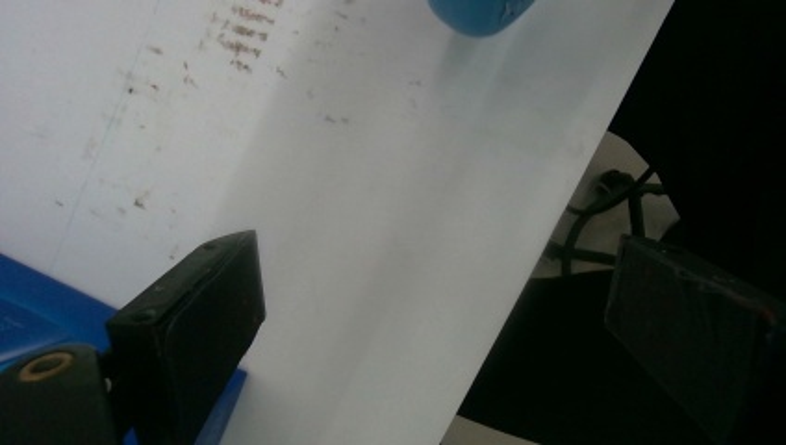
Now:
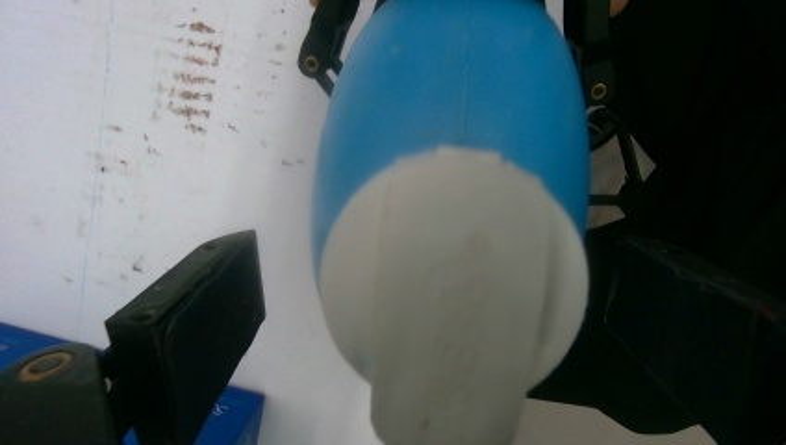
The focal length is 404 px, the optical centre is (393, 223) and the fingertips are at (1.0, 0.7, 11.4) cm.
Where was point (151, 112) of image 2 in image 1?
[198, 40]
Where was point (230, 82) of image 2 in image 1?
[290, 26]
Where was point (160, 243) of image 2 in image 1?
[172, 181]
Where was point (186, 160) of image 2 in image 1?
[223, 97]
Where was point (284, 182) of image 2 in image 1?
[323, 139]
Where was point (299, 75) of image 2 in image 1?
[363, 32]
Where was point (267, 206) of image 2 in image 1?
[298, 162]
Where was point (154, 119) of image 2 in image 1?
[200, 48]
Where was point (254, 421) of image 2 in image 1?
[233, 397]
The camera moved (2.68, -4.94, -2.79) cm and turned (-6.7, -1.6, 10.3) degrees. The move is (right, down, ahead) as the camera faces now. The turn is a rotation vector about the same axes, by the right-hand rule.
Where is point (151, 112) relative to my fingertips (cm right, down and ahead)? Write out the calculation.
Same point in image 1: (198, 40)
Lens distortion: small
Corrected for the turn = (198, 40) rotated by (6.7, 1.6, -10.3) degrees = (166, 23)
Disparity in y = 23 − 112 = -89 px
Pixels from centre = 23 − 223 = -200 px
Depth = (focal length × move down − pixels from centre × move ahead) ÷ disparity = (404 × (-4.94) − (-200) × (-2.79)) ÷ (-89) = (-1995.76 − 558) ÷ (-89) = -2553.76 ÷ (-89) = 28.7 cm
Right of the camera ≈ -17.4 cm
Down from the camera ≈ -8.0 cm
Offset = (right, down, depth) − fingertips = (-17.4, -8.0, 28.7) − (1.0, 0.7, 11.4) = (-18.4, -8.7, 17.3) cm
If I closed now, would that point be between the fingertips? no
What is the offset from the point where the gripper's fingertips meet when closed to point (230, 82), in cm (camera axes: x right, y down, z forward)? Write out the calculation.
Same point in image 1: (290, 26)
Lens distortion: small
Corrected for the turn = (290, 26) rotated by (6.7, 1.6, -10.3) degrees = (256, -12)
Disparity in y = -12 − 82 = -94 px
Pixels from centre = -12 − 223 = -235 px
Depth = (focal length × move down − pixels from centre × move ahead) ÷ disparity = (404 × (-4.94) − (-235) × (-2.79)) ÷ (-94) = (-1995.76 − 655.65) ÷ (-94) = -2651.41 ÷ (-94) = 28.2 cm
Right of the camera = (x − centre x) × depth ÷ focal length = (230 − 393) × 28.2 ÷ 404 = -11.4 cm
Down from the camera = (y − centre y) × depth ÷ focal length = (82 − 223) × 28.2 ÷ 404 = -9.8 cm
Offset = (right, down, depth) − fingertips = (-11.4, -9.8, 28.2) − (1.0, 0.7, 11.4) = (-12.4, -10.5, 16.8) cm
If I closed now, would that point be between the fingertips? no
